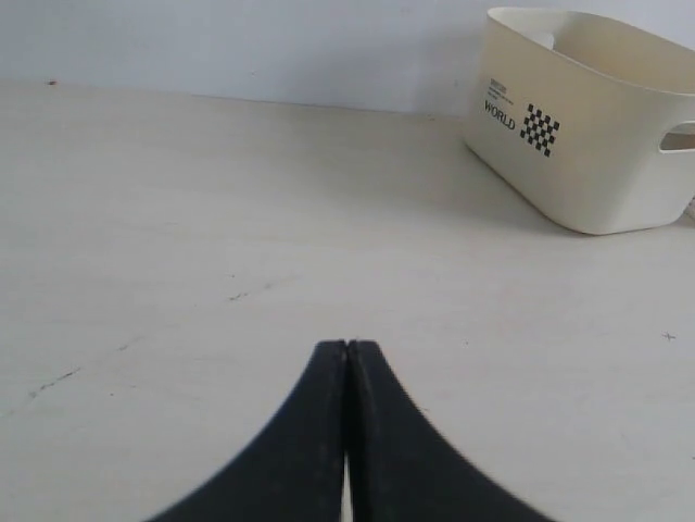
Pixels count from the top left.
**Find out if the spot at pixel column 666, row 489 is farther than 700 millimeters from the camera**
Nope

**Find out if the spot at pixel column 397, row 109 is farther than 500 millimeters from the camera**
Yep

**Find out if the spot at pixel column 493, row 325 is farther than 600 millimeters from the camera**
Nope

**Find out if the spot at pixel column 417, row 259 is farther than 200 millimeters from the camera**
Yep

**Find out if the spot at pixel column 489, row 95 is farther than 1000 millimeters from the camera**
Nope

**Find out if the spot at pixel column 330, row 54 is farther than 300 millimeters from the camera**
Yep

